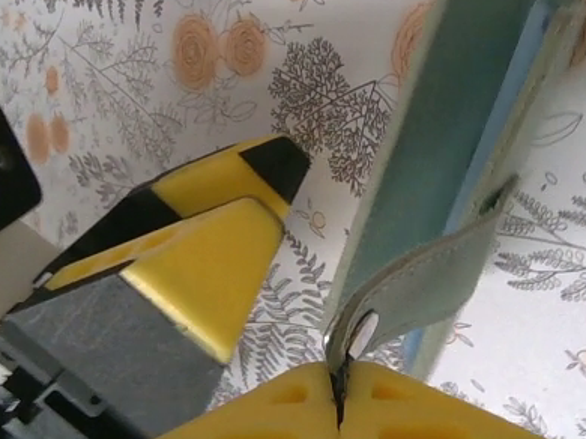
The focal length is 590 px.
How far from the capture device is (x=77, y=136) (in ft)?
1.356

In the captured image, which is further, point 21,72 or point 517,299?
point 21,72

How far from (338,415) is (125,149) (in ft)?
1.060

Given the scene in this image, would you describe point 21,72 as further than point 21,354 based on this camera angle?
Yes

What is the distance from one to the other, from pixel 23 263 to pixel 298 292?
119 mm

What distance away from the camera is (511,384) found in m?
0.208

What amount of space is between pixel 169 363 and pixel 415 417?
92mm

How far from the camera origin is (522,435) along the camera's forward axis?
0.068 metres

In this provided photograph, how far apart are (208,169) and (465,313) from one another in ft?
0.366

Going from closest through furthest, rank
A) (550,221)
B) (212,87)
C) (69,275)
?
(69,275)
(550,221)
(212,87)

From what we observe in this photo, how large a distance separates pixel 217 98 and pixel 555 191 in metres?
0.176

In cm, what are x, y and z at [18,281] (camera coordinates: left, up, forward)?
(9.4, -2.1, 21.0)

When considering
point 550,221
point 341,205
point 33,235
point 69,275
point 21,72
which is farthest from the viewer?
point 21,72

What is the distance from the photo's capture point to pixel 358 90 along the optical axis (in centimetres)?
23.3

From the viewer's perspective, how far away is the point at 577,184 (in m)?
0.178

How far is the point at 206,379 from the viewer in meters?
0.153

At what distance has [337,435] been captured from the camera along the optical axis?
70 mm

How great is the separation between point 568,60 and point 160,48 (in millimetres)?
227

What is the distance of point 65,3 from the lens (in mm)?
398

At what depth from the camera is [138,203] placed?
24.0 centimetres

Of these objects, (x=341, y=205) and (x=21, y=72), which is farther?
(x=21, y=72)

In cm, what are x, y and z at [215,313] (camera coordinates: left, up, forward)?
(1.9, -2.3, 14.9)

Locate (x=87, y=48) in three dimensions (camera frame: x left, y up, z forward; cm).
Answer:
(13.5, 11.2, 38.6)
